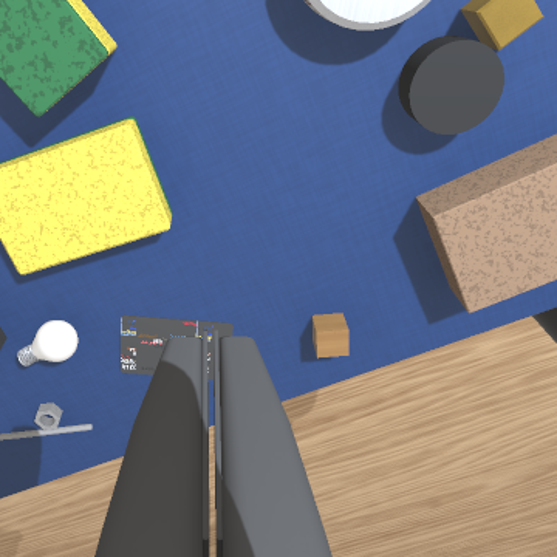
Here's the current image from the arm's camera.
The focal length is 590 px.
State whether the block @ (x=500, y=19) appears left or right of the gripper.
right
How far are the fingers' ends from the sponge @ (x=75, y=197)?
29.1 centimetres
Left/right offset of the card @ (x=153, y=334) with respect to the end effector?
3.6 centimetres left
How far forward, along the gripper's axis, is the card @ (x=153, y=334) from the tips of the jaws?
22.7 centimetres
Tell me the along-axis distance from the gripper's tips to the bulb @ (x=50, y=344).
20.3 centimetres
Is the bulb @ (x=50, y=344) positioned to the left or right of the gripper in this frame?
left
